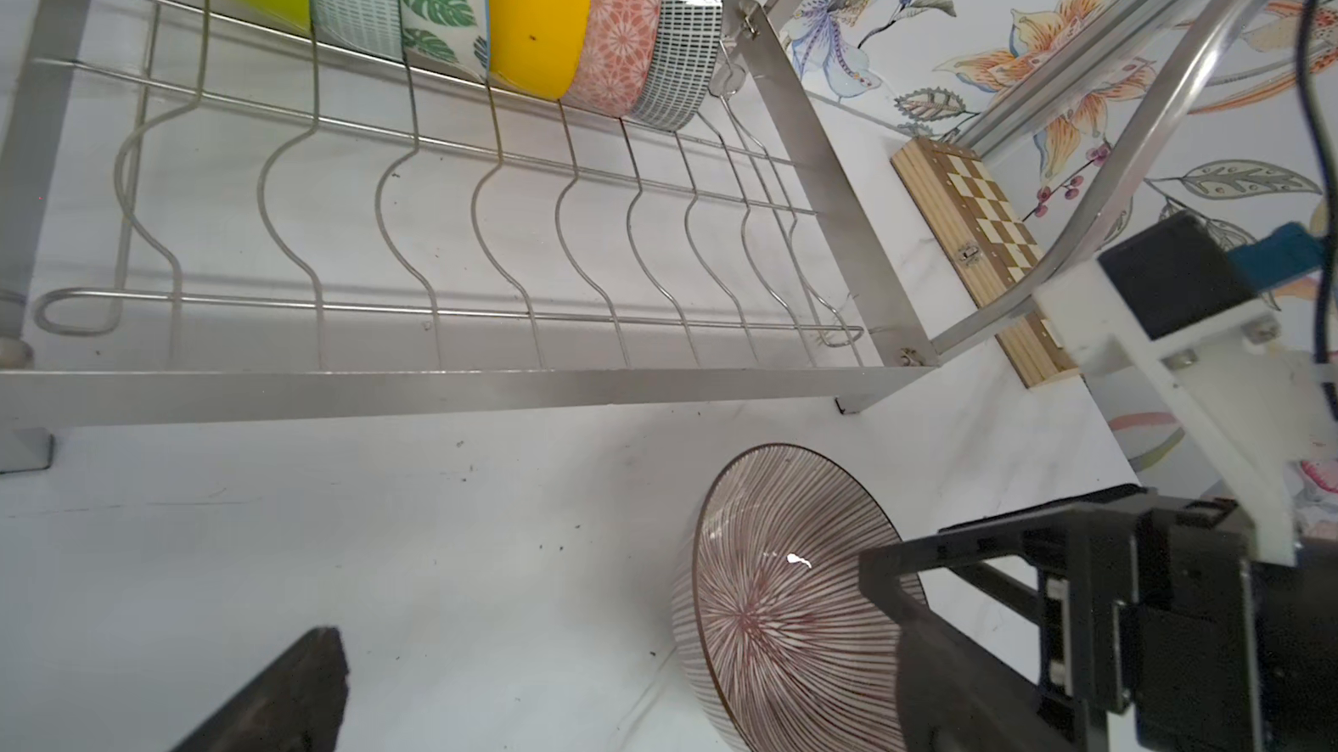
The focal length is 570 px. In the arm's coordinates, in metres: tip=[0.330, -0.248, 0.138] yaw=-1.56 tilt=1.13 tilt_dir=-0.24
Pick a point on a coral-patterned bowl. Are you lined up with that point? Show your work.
Coral-patterned bowl: at (785, 643)
Going straight down, the gripper lands at: (434, 716)
Gap right in the picture ≈ 0.139 m
Gap up in the picture ≈ 0.026 m
Picture right, in the arm's axes = (cos(yaw), sin(yaw)) = (cos(-1.56), sin(-1.56)) = (0.011, -1.000)
Picture up, in the arm's axes = (-sin(yaw), cos(yaw)) = (1.000, 0.011)
Move = gap right * picture right + gap up * picture up = 0.139 * (0.011, -1.000) + 0.026 * (1.000, 0.011) = (0.028, -0.139) m
Goal = tip + move = (0.330, -0.248) + (0.028, -0.139) = (0.358, -0.387) m
Length of the move = sqrt(0.028^2 + (-0.139)^2) = 0.142 m
Lined up (within 0.02 m)? 0.142 >= 0.02, so no
